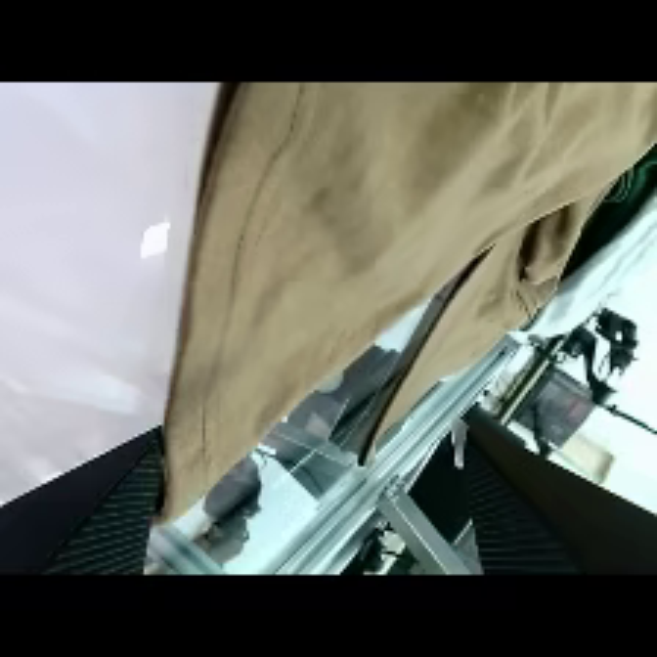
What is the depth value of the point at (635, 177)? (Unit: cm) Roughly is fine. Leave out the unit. 70
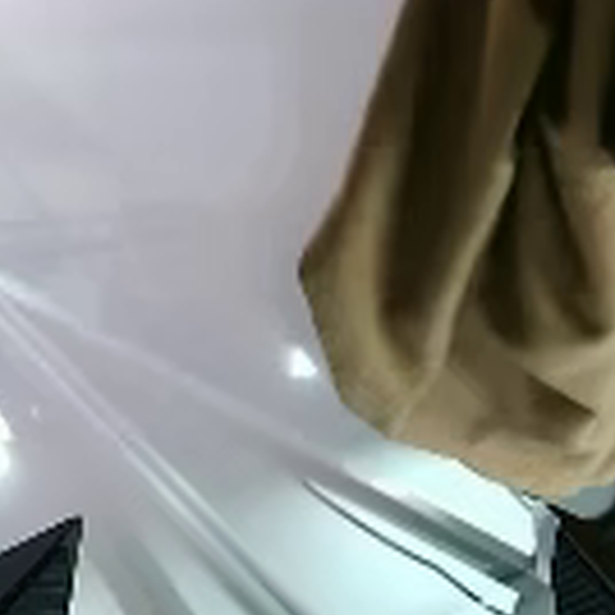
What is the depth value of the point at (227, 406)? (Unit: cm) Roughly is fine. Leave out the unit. 23
